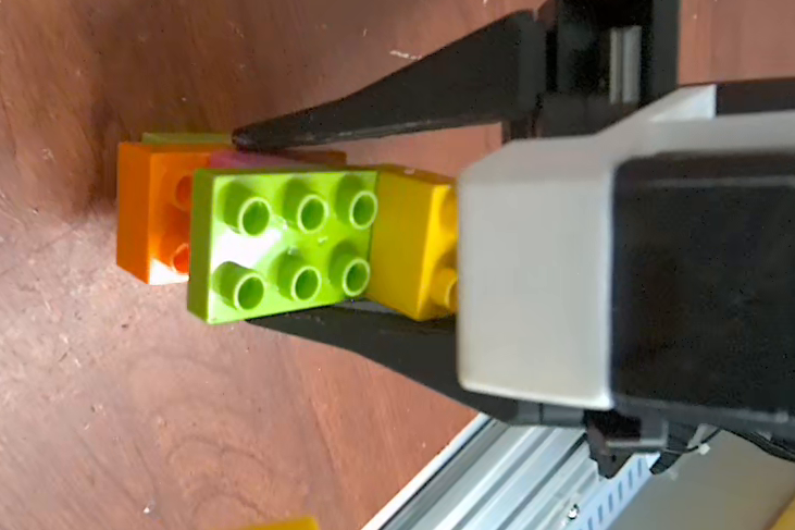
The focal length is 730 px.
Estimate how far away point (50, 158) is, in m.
0.202
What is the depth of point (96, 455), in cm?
23.8
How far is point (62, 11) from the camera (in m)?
0.193
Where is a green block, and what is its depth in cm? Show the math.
Pixel: (283, 227)
Edge pixels: (283, 169), (283, 311)
Apparent size = 311 − 169 = 142 px
True size ≈ 3.2 cm
Distance from the camera = focal length × true size / apparent size = 730 × 3.2 / 142 = 16.5 cm
